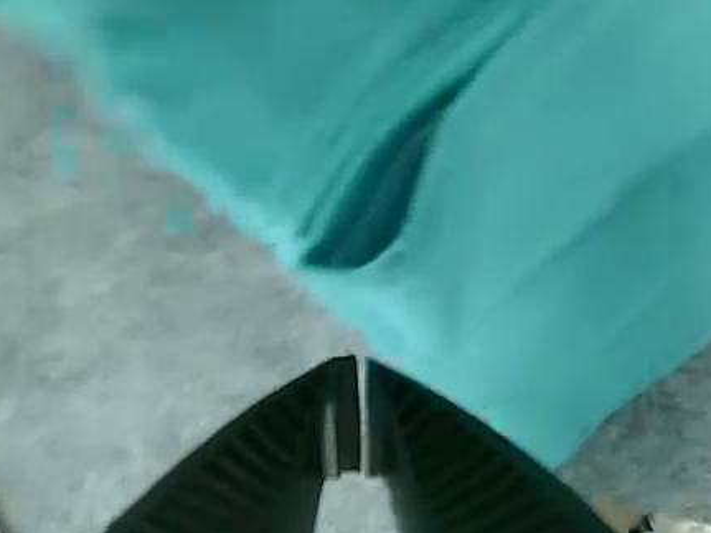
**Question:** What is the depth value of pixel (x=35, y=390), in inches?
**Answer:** 7.8 in

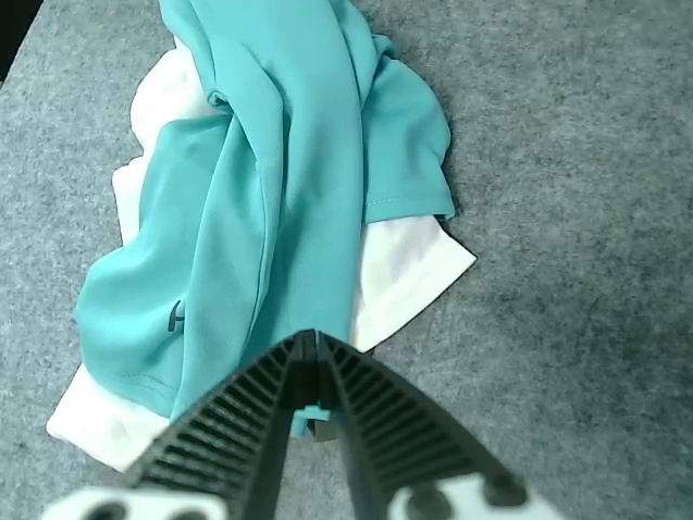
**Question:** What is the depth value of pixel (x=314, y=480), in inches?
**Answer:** 10.0 in

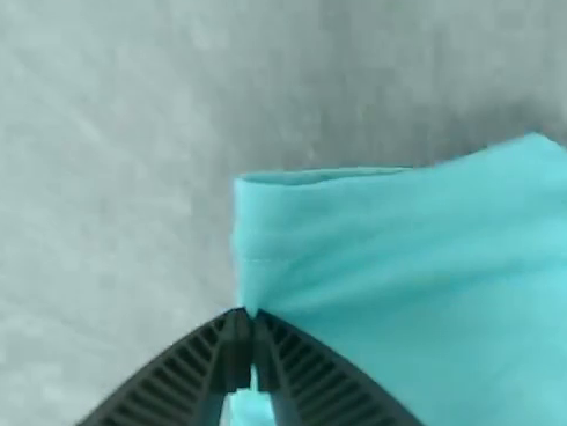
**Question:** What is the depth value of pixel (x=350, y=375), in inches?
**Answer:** 4.1 in

